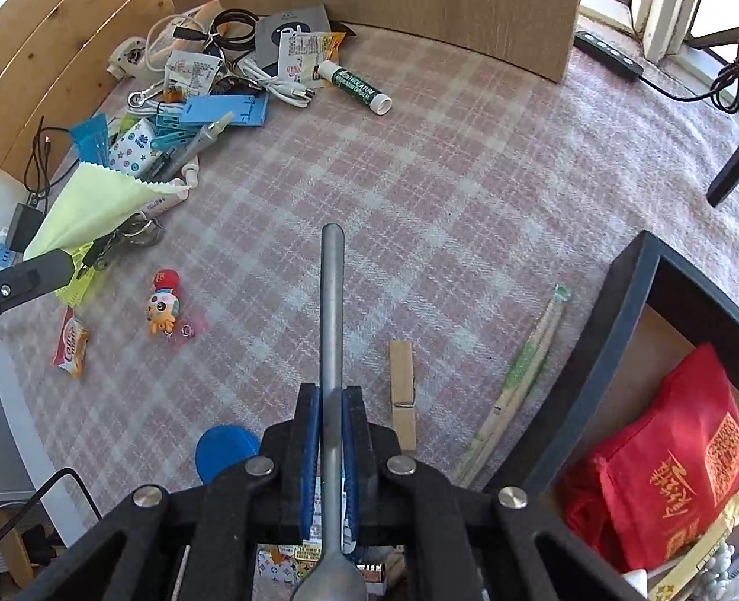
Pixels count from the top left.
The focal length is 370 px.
- real distance the spot at <487, 173> to the spot at <208, 263>: 20.2 centimetres
- real distance the spot at <156, 446> to the spot at <468, 249>: 25.5 centimetres
- real distance the spot at <384, 9> to the spot at <227, 190>: 21.4 centimetres
- depth to the spot at <208, 263>: 24.7 centimetres
- nearer to lens (the spot at <156, 446> / the spot at <227, 190>): the spot at <156, 446>
- measured depth of the spot at <384, 9>: 24.6 centimetres
- the spot at <468, 249> distance to camera: 20.7 centimetres
